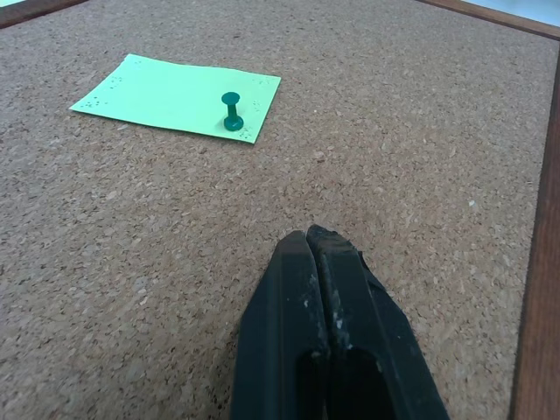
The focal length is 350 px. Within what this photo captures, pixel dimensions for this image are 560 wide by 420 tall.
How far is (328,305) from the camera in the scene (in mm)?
64

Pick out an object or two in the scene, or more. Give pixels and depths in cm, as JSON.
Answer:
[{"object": "dark green pushpin", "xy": [232, 111], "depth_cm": 13.0}]

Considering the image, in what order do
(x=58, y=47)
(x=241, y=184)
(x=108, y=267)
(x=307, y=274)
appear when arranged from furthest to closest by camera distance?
(x=58, y=47)
(x=241, y=184)
(x=108, y=267)
(x=307, y=274)

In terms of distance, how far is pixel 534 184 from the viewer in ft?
0.439

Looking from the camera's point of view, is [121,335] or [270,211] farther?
[270,211]

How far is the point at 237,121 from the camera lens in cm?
13.7

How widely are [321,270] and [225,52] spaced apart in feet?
0.480

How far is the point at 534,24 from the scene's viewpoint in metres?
0.235

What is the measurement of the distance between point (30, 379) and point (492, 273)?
5.04 inches

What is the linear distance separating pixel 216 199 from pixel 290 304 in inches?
2.31

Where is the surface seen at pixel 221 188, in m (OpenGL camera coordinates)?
(-0.020, 0.008, -0.118)

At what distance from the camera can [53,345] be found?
0.082 m

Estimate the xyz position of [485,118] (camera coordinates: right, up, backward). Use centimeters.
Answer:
(9.7, 4.5, -16.0)

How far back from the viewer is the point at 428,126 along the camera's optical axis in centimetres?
15.1

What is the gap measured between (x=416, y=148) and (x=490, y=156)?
0.032 m

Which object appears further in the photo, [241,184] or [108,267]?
[241,184]

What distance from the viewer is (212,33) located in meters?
0.192

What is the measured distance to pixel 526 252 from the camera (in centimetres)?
11.2
